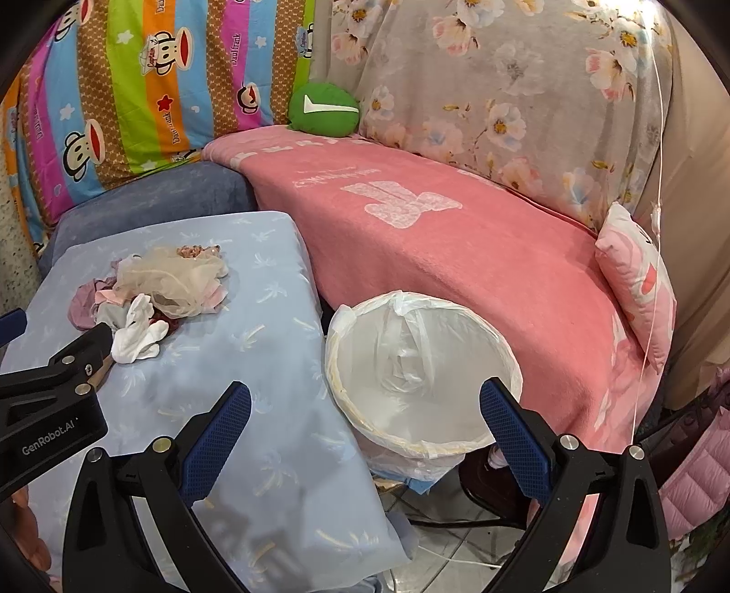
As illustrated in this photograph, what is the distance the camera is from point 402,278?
0.499 meters

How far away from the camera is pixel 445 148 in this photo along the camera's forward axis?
3.176 ft

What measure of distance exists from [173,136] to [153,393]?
105.7cm

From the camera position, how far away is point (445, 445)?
252 mm

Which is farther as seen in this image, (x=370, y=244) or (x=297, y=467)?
(x=370, y=244)

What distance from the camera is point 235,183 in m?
0.788

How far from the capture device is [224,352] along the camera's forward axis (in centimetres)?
31.1

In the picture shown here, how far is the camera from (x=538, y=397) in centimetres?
37.6

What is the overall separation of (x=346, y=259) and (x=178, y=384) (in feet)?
1.315

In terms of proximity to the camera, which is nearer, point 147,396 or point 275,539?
point 275,539

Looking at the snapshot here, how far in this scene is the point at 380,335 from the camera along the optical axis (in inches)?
17.46

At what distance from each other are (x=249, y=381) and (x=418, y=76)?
3.871 feet

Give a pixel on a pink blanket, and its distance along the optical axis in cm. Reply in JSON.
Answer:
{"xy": [456, 237], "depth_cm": 53.1}

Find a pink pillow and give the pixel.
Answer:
[639,278]

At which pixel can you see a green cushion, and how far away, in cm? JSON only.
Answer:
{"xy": [324, 109], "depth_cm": 108.4}

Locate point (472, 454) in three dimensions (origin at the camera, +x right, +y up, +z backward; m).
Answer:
(0.230, -0.320, -0.525)

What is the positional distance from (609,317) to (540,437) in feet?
1.920

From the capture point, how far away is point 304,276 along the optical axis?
0.446 meters

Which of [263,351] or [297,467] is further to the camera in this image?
[263,351]

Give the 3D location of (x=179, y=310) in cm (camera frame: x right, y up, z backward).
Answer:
(-23.6, -0.4, -29.9)
